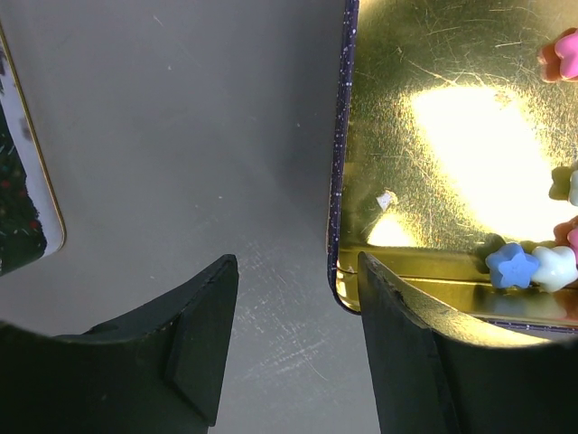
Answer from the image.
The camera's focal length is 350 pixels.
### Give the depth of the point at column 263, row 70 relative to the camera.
About 180mm

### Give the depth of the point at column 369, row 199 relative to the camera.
About 186mm

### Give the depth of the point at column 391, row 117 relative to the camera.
About 177mm

